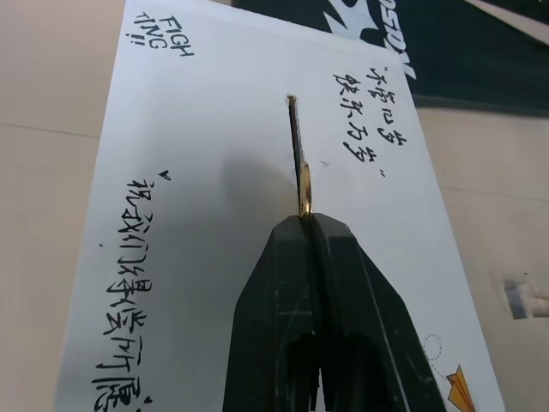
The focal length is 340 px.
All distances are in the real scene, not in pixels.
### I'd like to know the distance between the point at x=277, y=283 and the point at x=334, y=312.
around 1.2cm

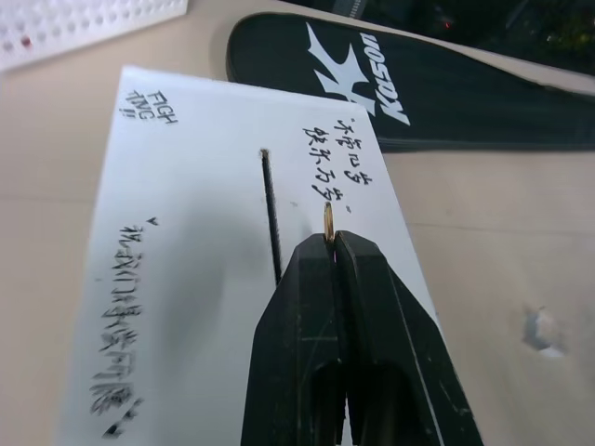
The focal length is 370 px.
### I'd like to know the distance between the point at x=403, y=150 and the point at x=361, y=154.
around 24.6cm

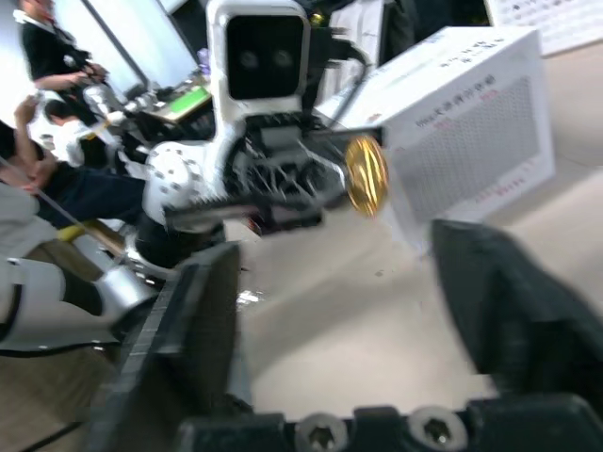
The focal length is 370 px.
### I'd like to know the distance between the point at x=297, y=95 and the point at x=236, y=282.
around 14.4cm

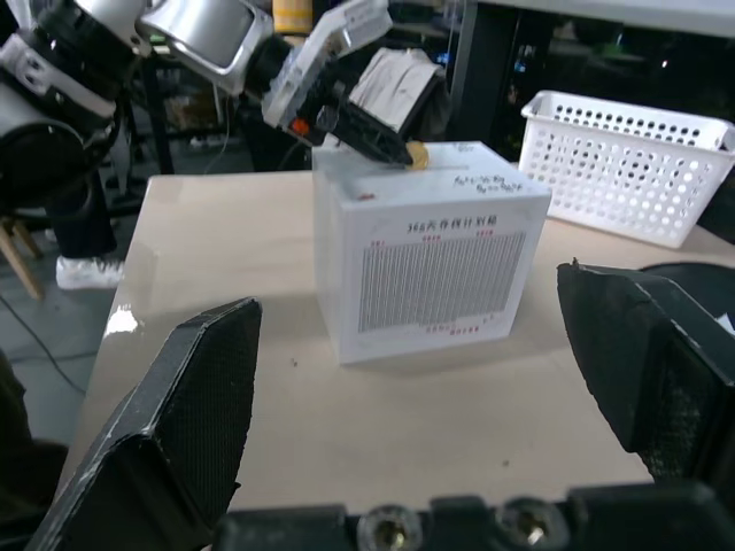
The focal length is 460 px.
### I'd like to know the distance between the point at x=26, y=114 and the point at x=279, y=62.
around 16.9cm

